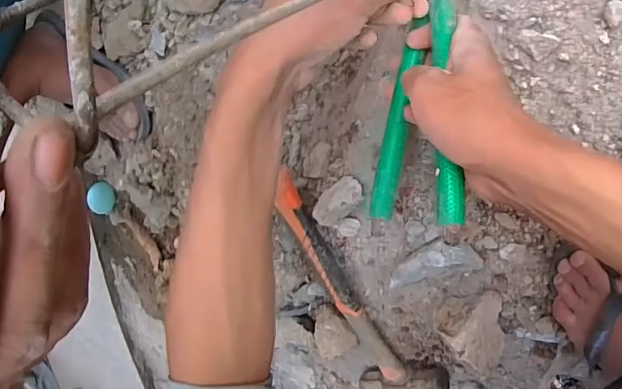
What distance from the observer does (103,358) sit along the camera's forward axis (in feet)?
4.90

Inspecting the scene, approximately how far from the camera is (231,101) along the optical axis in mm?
288

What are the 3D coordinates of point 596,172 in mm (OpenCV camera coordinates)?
(141, -11, 213)

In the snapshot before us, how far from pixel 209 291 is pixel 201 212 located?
5.0 cm

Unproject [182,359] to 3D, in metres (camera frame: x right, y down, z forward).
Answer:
(-0.097, 0.111, 0.321)

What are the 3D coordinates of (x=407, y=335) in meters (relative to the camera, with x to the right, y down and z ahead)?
(0.115, 0.176, 0.585)

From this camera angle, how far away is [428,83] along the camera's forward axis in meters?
0.27

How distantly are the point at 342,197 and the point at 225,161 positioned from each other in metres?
0.23

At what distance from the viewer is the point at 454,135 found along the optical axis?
0.839 ft

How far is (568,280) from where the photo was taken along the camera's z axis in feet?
1.25

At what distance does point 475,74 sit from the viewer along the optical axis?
25.8cm

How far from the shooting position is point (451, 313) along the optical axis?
1.589 feet

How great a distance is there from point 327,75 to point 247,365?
348 millimetres

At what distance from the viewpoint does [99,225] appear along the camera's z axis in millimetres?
964

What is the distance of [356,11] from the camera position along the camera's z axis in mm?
295
